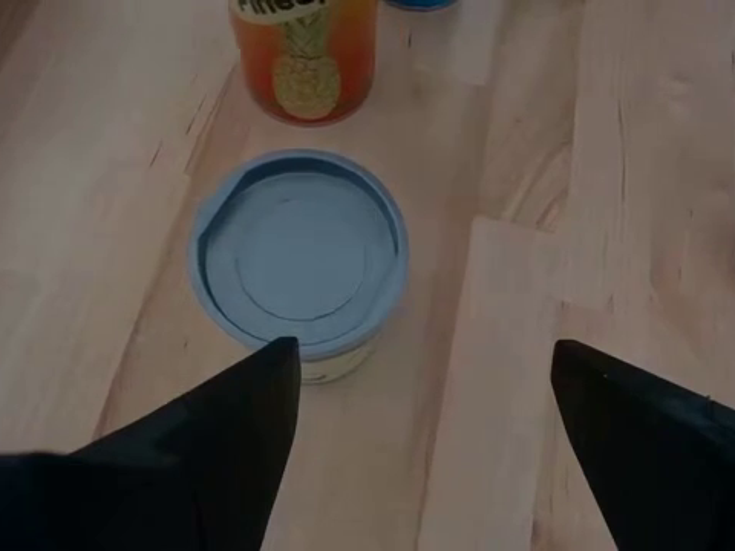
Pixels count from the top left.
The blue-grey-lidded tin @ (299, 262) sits 6 inches from the camera.
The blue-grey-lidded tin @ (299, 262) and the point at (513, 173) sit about 6 inches from each other.
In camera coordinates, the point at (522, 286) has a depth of 9 inches.
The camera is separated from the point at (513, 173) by 10 inches.
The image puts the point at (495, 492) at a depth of 8 inches.
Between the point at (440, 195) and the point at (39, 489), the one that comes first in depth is the point at (39, 489).
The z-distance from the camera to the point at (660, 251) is 10 inches.
